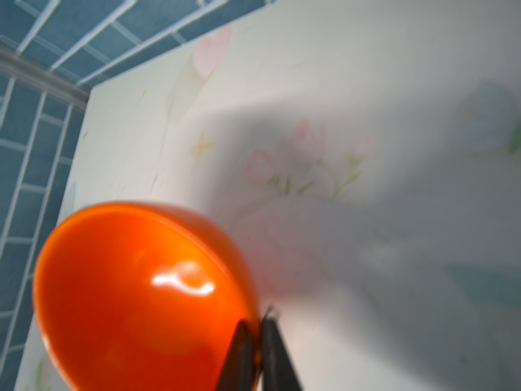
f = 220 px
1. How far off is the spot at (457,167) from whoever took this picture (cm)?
10.3 centimeters
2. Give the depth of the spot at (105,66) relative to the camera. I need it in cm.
33.9 centimeters
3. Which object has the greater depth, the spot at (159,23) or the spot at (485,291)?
the spot at (159,23)
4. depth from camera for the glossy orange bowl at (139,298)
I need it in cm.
11.6 centimeters
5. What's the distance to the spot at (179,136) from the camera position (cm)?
21.9 centimeters
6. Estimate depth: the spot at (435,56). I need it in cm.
11.7 centimeters
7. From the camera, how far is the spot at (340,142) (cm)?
13.3 centimeters
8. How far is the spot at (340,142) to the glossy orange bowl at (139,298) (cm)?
14.1 centimeters
